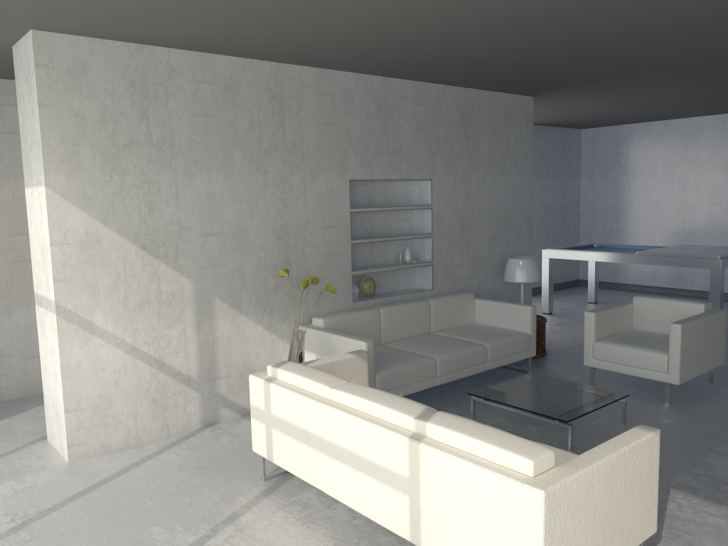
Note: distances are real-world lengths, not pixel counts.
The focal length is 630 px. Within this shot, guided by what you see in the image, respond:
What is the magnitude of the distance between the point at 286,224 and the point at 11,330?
2393mm

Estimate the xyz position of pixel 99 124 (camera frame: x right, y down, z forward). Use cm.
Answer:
(-157, -88, 375)

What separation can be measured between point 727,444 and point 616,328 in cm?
146

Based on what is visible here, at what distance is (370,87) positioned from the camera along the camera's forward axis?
5039 mm

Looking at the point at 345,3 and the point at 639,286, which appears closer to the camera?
the point at 345,3

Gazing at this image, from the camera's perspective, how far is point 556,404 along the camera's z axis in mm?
4031

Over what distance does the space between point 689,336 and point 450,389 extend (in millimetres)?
1779

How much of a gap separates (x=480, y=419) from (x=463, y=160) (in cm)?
253

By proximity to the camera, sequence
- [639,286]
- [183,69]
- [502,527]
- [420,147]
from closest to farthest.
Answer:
[502,527], [183,69], [420,147], [639,286]

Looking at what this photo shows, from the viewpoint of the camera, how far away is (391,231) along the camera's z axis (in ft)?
18.4

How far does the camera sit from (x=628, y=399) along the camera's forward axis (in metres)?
4.67

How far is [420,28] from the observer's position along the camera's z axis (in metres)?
3.65

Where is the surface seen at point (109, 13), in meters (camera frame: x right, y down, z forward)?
(-1.30, -1.33, 3.23)

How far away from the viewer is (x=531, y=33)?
3853 mm

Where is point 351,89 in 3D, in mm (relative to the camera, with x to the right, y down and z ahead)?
(-97, -1435, 4923)

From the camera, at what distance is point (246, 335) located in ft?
14.7

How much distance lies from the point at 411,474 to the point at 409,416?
0.73 feet

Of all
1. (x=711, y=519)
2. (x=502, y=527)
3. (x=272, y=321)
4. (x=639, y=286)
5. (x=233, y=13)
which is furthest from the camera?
(x=639, y=286)

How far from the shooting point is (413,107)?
211 inches

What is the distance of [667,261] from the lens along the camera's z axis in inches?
265

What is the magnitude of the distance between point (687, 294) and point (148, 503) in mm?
8089

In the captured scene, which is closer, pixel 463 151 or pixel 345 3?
pixel 345 3

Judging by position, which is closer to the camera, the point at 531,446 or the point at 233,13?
the point at 531,446
